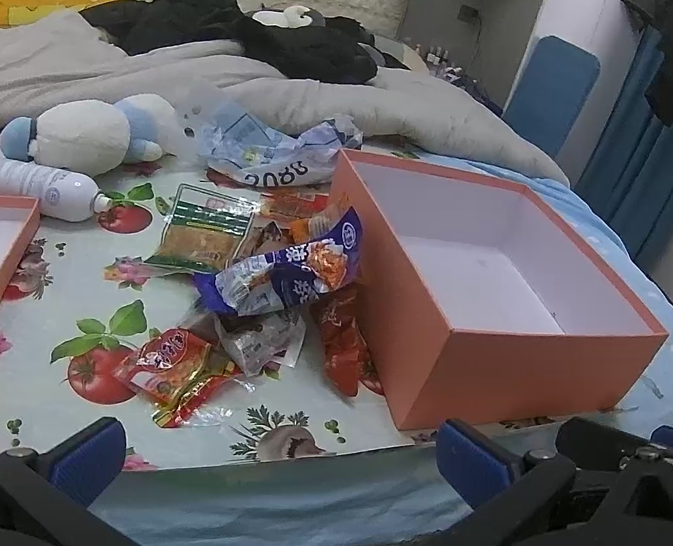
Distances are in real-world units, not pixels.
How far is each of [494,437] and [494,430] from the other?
0.037 ft

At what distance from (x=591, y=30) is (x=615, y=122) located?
0.567m

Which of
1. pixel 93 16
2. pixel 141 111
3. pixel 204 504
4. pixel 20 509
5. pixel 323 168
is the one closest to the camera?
pixel 20 509

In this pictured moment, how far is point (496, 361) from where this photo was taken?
37.7 centimetres

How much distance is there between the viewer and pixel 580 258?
58.9 centimetres

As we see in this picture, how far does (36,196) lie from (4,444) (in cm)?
32.5

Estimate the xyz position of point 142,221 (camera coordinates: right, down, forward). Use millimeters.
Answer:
(-237, -66, 566)

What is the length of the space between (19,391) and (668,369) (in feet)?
2.734

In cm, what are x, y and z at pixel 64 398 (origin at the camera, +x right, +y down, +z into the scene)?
(-21.5, 9.9, 33.5)

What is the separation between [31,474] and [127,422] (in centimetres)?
29.6

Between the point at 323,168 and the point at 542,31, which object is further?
the point at 542,31

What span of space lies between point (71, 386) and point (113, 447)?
280mm

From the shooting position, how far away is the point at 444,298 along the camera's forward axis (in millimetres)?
603

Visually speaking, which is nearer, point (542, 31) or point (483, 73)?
point (542, 31)

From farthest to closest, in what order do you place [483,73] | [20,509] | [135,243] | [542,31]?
[483,73]
[542,31]
[135,243]
[20,509]

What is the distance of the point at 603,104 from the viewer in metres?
2.212

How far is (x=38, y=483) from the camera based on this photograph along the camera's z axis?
0.228 feet

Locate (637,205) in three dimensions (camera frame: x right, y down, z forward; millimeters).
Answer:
(1573, -373, 2169)

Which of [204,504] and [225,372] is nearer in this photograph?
[204,504]

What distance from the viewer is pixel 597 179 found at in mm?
2400

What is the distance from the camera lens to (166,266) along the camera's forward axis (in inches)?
19.20

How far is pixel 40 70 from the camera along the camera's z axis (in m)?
0.775

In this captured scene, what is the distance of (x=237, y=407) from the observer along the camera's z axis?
38.4cm
